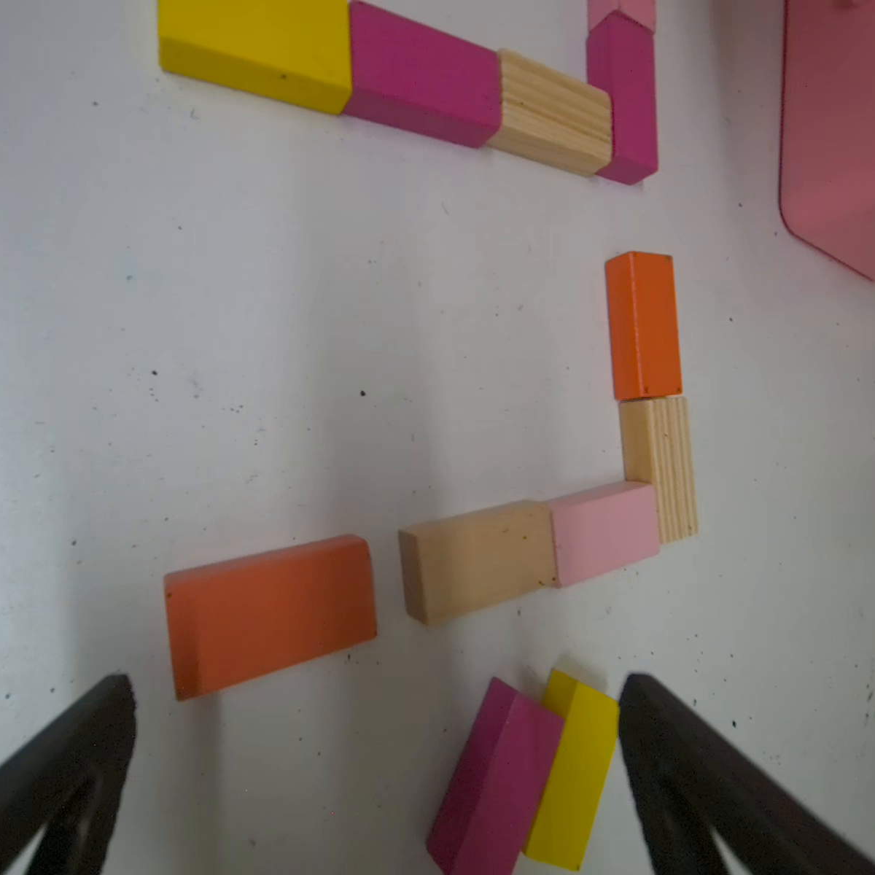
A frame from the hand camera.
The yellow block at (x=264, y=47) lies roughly 0.176m from the fingertips.
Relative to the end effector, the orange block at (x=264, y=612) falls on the left.
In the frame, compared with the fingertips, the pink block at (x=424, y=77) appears higher.
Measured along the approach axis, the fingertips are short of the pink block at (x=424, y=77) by 0.152m.
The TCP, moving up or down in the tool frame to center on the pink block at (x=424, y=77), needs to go 0.116m up.
